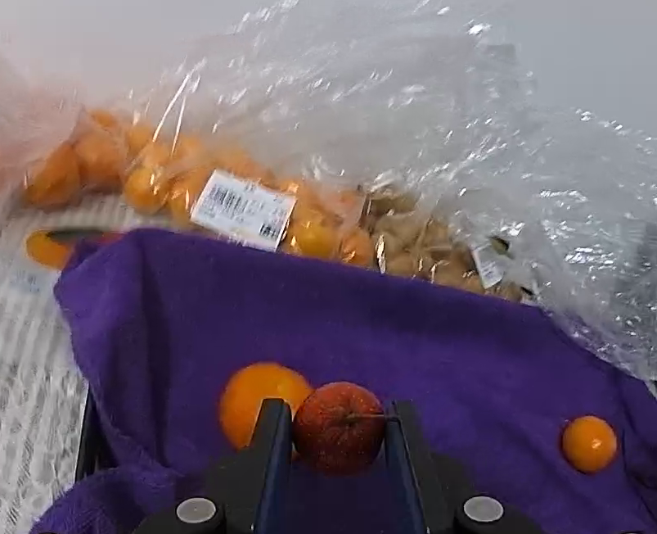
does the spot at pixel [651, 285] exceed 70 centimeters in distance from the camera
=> no
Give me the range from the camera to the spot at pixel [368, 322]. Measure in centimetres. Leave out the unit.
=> 27.8
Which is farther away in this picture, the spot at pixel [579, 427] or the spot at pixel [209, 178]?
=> spot at pixel [209, 178]
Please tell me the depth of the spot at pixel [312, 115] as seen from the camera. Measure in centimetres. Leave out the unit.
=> 34.2
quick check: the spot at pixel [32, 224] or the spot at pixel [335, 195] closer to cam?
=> spot at pixel [32, 224]
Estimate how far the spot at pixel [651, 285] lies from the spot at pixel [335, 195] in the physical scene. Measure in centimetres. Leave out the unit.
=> 25.7
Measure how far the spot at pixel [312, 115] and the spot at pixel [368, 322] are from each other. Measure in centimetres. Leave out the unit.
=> 15.5
